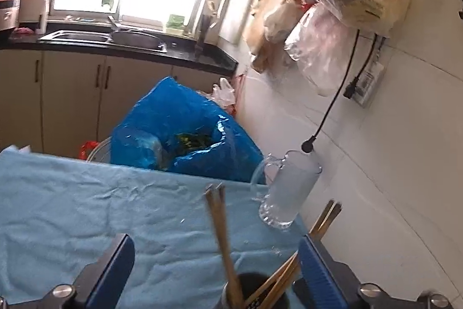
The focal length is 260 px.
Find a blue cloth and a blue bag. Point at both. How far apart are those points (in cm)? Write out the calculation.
Blue cloth: at (38, 218), depth ~ 35.5 cm
Blue bag: at (145, 141), depth ~ 73.8 cm
Difference across the image ~ 18.2 cm
Depth difference = 73.8 - 35.5 = 38.3 cm
Distance = sqrt(difference across the image**2 + depth difference**2) = sqrt(18.2**2 + 38.3**2) = 42.4 cm
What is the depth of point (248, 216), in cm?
53.8
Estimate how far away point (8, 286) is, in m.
0.242
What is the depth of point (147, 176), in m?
0.540
